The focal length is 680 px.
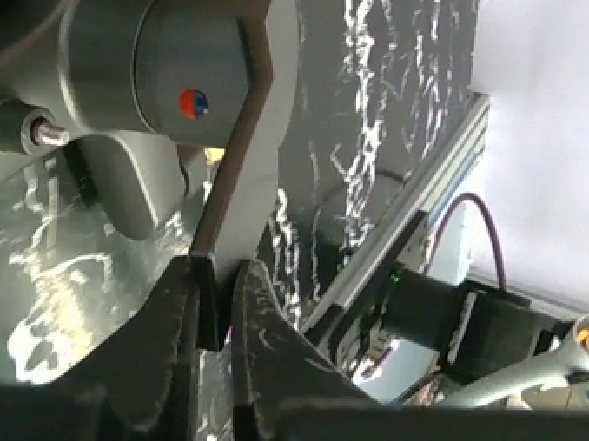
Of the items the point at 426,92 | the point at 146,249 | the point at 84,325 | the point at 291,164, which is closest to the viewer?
the point at 84,325

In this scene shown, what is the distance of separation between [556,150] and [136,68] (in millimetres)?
751

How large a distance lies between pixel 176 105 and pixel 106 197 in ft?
0.299

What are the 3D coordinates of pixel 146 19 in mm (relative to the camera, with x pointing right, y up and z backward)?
(-40, 55, -179)

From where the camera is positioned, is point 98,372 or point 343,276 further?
point 343,276

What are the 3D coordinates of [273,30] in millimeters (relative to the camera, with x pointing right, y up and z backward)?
(-6, 50, -175)

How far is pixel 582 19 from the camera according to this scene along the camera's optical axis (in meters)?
0.728

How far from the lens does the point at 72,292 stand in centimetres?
28.3

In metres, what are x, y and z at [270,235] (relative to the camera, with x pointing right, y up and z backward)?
(-0.016, -0.009, -0.431)

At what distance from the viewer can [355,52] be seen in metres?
0.467

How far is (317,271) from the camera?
0.520 metres

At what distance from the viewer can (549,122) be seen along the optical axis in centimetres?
82.3

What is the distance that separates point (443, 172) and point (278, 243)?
0.344m

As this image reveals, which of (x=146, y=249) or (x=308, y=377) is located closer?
(x=308, y=377)

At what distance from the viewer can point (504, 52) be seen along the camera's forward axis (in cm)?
79.0

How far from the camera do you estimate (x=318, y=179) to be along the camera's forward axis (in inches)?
18.66

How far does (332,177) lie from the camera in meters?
0.493

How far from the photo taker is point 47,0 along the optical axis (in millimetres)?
190

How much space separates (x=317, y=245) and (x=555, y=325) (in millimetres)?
214

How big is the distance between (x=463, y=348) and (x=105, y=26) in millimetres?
484

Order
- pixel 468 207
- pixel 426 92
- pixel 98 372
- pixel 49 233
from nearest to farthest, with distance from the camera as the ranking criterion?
pixel 98 372
pixel 49 233
pixel 426 92
pixel 468 207

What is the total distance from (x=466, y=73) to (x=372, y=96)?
0.807 ft

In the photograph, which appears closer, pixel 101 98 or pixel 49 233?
pixel 101 98
